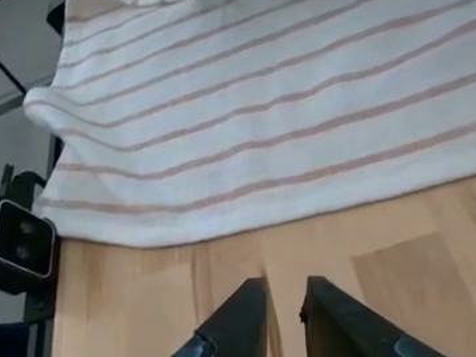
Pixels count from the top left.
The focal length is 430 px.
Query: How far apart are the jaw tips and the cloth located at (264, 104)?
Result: Around 20.3 centimeters, I'd say.
